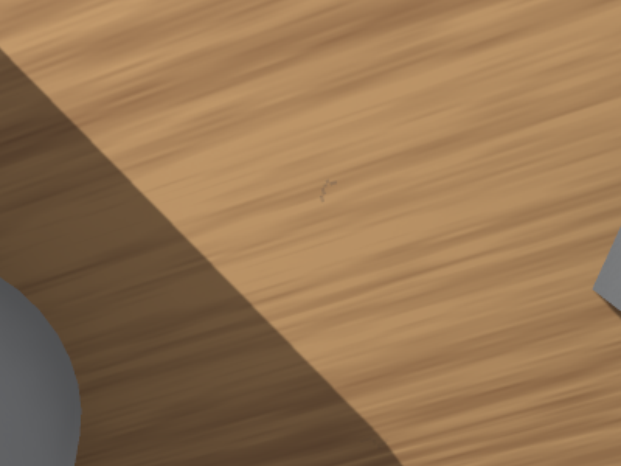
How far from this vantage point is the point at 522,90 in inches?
5.41

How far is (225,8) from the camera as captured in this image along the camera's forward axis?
13.2cm

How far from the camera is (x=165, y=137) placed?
13.6 cm

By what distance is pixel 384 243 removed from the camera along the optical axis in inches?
5.60

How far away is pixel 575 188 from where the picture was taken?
14.2 cm

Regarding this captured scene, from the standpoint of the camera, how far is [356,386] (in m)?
0.148

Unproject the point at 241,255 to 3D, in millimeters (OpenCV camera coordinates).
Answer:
(-13, 4, 141)

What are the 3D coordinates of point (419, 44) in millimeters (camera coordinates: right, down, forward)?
(18, -31, 135)

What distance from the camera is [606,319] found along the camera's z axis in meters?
0.148

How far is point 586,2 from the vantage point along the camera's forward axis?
13.5cm

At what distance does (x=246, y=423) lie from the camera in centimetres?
14.9
